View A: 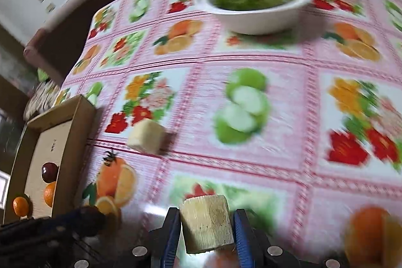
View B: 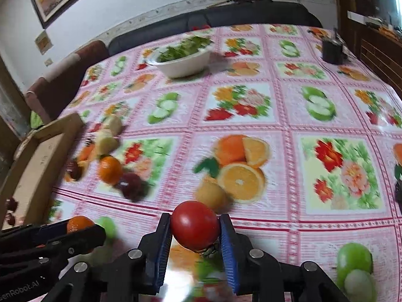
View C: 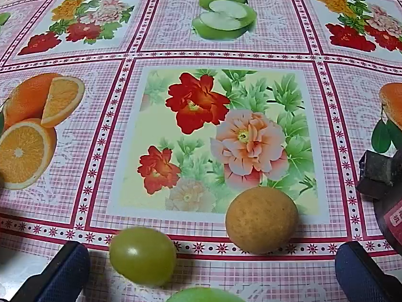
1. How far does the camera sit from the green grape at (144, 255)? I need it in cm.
~9.5 centimeters
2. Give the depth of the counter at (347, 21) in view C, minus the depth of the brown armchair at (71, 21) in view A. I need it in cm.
-64.4 centimeters
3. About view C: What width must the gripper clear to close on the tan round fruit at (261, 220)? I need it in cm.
~2.6 centimeters
